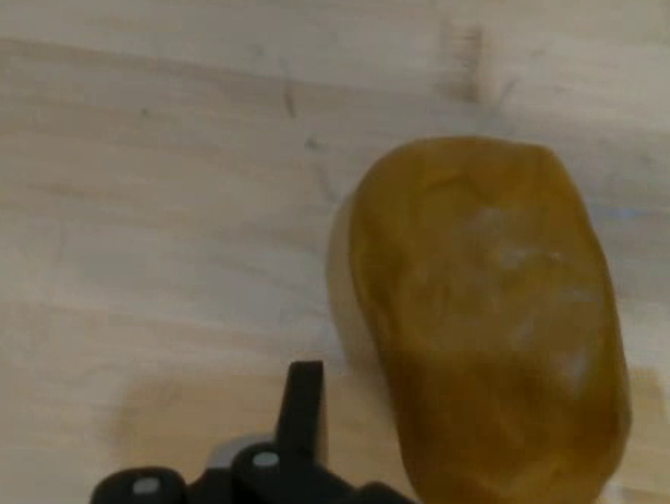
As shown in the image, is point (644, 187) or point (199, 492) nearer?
point (199, 492)

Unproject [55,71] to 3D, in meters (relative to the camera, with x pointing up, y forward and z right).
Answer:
(0.054, 0.280, -0.084)

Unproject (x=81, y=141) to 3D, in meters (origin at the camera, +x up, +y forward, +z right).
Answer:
(0.033, 0.275, -0.075)

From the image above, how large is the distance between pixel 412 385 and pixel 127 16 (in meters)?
0.148

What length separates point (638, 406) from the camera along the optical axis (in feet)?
0.835

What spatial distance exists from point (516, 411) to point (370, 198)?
0.066 metres

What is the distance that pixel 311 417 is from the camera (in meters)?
0.149

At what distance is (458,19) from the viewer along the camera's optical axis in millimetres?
285

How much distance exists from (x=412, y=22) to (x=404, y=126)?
1.37 inches

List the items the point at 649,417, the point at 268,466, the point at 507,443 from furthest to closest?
the point at 649,417
the point at 507,443
the point at 268,466

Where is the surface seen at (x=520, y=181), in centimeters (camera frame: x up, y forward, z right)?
(1.8, 23.3, 4.7)

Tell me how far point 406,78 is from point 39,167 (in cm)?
11.2

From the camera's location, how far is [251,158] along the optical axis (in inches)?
10.76

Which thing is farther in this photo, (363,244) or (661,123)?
(661,123)

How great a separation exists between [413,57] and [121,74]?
8.9 centimetres

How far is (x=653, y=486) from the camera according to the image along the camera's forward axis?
24.9 cm

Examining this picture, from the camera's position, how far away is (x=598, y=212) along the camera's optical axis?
0.268 m

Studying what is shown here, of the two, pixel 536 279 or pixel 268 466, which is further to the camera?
pixel 536 279

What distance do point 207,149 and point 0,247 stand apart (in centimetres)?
6.4

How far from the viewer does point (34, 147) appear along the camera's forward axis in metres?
0.274

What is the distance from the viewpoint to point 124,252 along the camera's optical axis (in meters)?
0.266

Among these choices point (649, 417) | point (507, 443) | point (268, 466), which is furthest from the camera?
point (649, 417)

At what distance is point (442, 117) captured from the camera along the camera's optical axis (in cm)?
27.7
